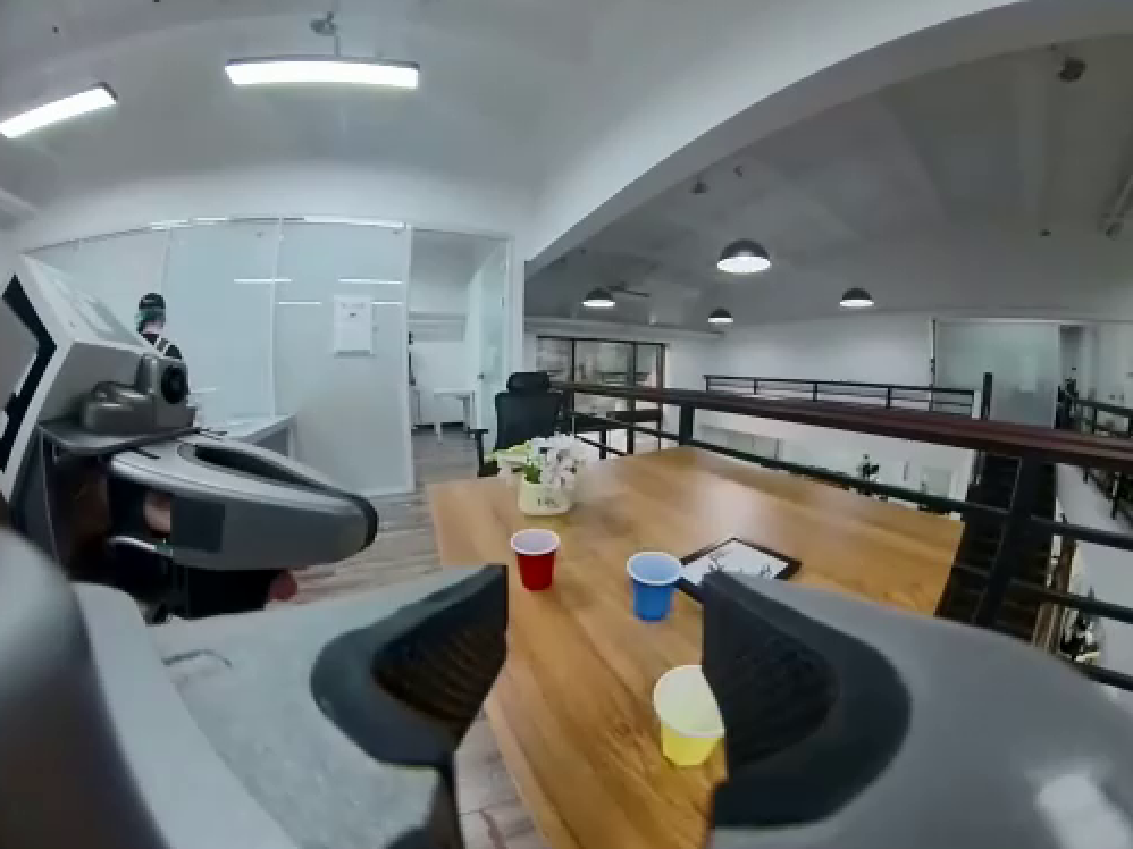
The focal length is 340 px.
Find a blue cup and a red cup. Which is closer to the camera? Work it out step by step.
Blue cup: at (657, 575), depth ≈ 45.4 cm
Red cup: at (534, 545), depth ≈ 52.9 cm
Comparison: 45.4 < 52.9
Closer: blue cup
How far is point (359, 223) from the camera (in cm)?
242.8
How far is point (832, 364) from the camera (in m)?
5.271
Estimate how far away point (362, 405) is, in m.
2.643
